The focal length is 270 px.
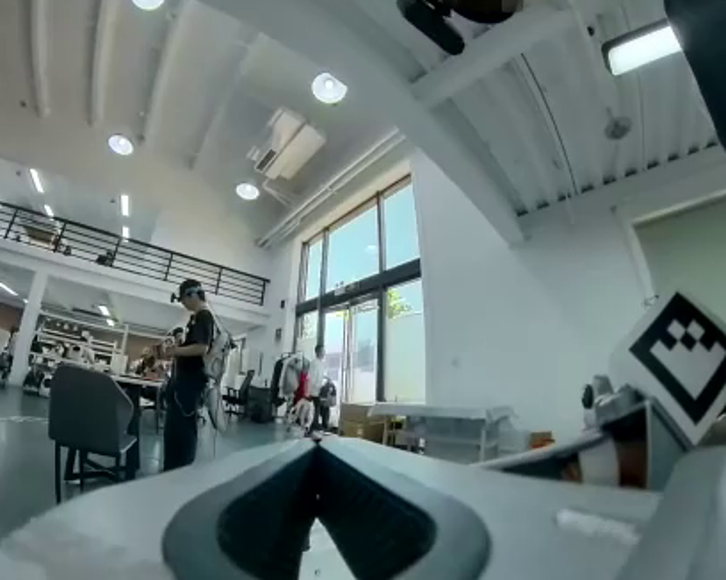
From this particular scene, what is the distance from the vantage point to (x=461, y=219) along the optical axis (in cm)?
326.9

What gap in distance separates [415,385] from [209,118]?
244.82 inches

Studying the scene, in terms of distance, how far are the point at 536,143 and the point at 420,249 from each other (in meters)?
1.971

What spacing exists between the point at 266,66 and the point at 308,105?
1020 millimetres

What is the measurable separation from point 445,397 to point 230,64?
6046 millimetres

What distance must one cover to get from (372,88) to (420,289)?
2.865 meters

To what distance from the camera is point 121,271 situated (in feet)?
13.230

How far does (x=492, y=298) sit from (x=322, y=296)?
3179mm

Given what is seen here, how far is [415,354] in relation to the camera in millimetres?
3609

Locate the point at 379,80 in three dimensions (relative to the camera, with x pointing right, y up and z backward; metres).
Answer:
(0.126, 1.063, -1.201)

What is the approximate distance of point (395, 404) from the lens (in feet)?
8.350

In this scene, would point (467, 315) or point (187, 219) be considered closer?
point (467, 315)

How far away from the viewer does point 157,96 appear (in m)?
3.599

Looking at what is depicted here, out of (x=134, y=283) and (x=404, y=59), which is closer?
(x=404, y=59)

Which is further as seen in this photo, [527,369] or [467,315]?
[467,315]

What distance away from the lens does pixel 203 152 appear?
5.041 m

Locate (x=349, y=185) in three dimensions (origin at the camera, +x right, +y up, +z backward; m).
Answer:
(-0.208, 1.948, -4.880)

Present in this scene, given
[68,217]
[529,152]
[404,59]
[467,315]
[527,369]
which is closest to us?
[404,59]

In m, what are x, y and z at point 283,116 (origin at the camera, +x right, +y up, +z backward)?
(-1.201, 2.908, -3.896)

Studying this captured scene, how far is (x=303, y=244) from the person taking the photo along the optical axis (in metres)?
6.133

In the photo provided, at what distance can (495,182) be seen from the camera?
2.225 metres

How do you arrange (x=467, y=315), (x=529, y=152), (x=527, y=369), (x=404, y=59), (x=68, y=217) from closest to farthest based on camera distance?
(x=404, y=59) → (x=529, y=152) → (x=527, y=369) → (x=467, y=315) → (x=68, y=217)

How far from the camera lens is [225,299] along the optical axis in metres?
5.437
